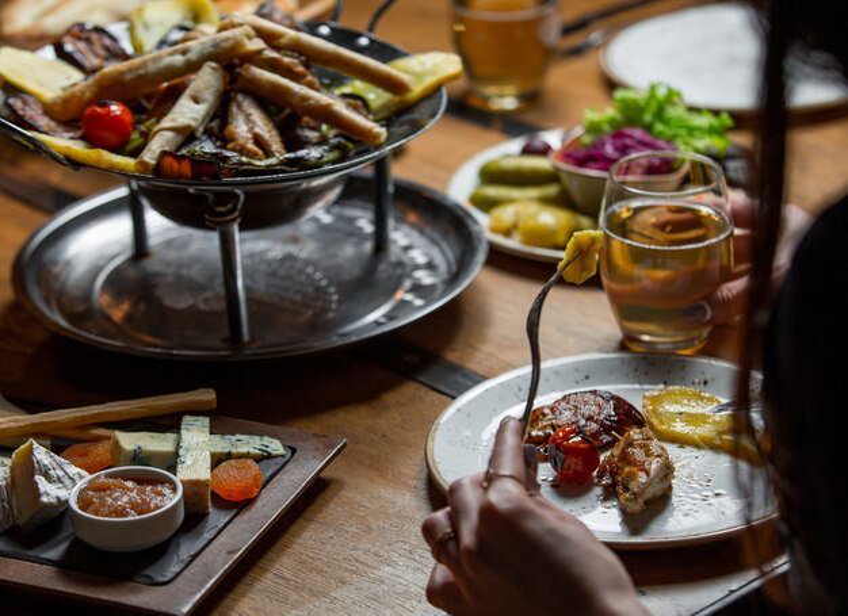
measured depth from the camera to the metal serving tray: 53 inches
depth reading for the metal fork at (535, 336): 40 inches
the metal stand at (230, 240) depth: 47 inches
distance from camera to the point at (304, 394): 47 inches
